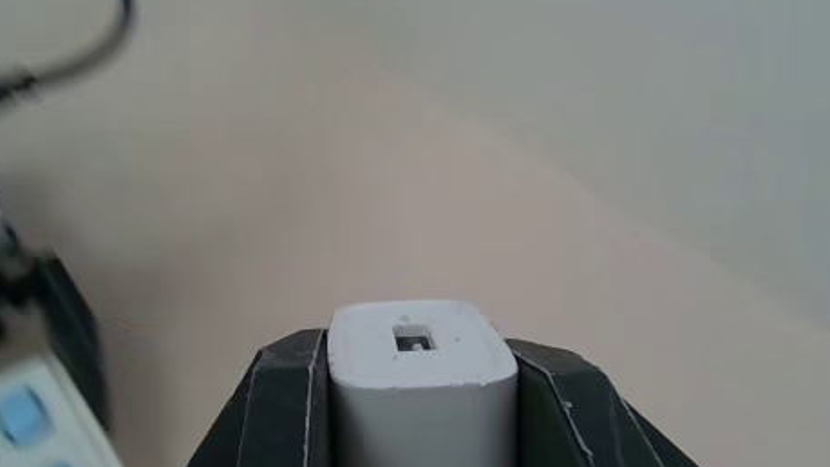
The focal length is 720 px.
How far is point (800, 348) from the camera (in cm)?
28.2
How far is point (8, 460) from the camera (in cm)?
22.2
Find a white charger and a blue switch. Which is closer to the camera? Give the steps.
White charger: pixel (422, 368), depth: about 8.2 cm
Blue switch: pixel (20, 411), depth: about 23.4 cm
Compare the depths: 8.2 < 23.4
Answer: white charger
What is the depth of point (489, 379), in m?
0.079
